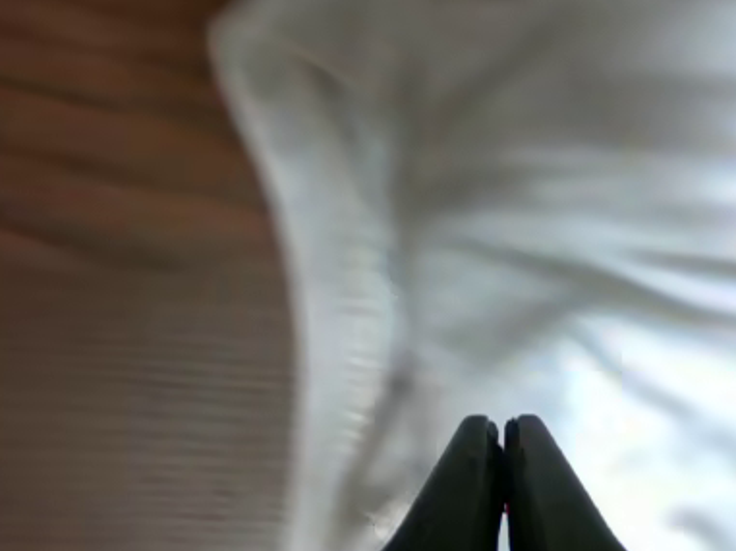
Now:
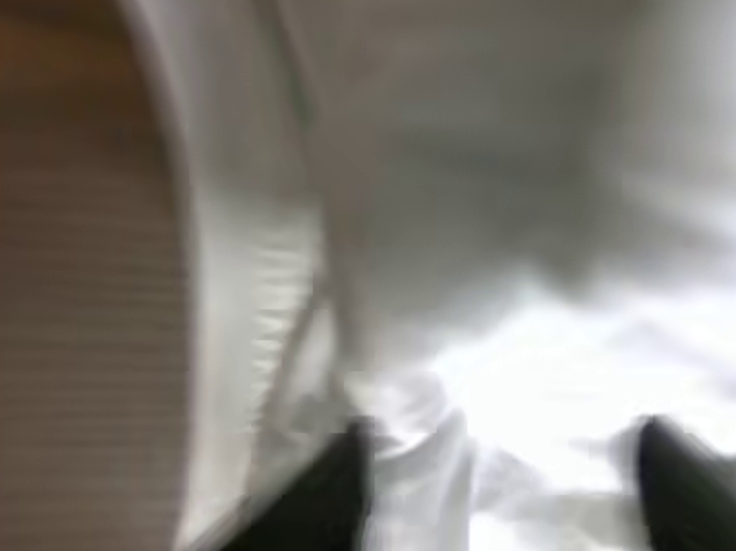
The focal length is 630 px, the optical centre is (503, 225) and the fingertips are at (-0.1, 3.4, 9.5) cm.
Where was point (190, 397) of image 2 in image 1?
[289, 482]
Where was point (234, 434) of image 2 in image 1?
[323, 509]
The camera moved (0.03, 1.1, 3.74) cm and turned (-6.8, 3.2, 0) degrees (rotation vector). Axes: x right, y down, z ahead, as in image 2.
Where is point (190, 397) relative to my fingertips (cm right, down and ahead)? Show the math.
In image 1: (289, 482)
Lens distortion: small
With the camera's turn undone = (289, 482) rotated by (6.8, -3.2, 0) degrees = (258, 403)
Shift in x = 258 - 190 = 68 px
Pixels from centre = 258 - 503 = -245 px
Depth = (focal length * move right - pixels from centre * move ahead) / shift = (630 * 0.03 - (-245) * 3.74) / 68 = (18.9 - (-916.3)) / 68 = 935.2 / 68 = 13.8 cm
Right of the camera = (x - centre x) * depth / focal length = (190 - 503) * 13.8 / 630 = -6.9 cm
Down from the camera = (y - centre y) * depth / focal length = (397 - 225) * 13.8 / 630 = 3.8 cm
From the fingertips = (right, down, depth) - fingertips = (-6.9, 3.8, 13.8) - (-0.1, 3.4, 9.5) = (-6.8, 0.4, 4.3) cm
Would closing now pinch that exact spot? no
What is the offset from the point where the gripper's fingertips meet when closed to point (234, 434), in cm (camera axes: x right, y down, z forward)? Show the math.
In image 1: (323, 509)
Lens distortion: small
With the camera's turn undone = (323, 509) rotated by (6.8, -3.2, 0) degrees = (293, 427)
Shift in x = 293 - 234 = 59 px
Pixels from centre = 293 - 503 = -210 px
Depth = (focal length * move right - pixels from centre * move ahead) / shift = (630 * 0.03 - (-210) * 3.74) / 59 = (18.9 - (-785.4)) / 59 = 804.3 / 59 = 13.6 cm
Right of the camera = (x - centre x) * depth / focal length = (234 - 503) * 13.6 / 630 = -5.8 cm
Down from the camera = (y - centre y) * depth / focal length = (434 - 225) * 13.6 / 630 = 4.5 cm
From the fingertips = (right, down, depth) - fingertips = (-5.8, 4.5, 13.6) - (-0.1, 3.4, 9.5) = (-5.7, 1.1, 4.1) cm
Would closing now pinch that exact spot? no
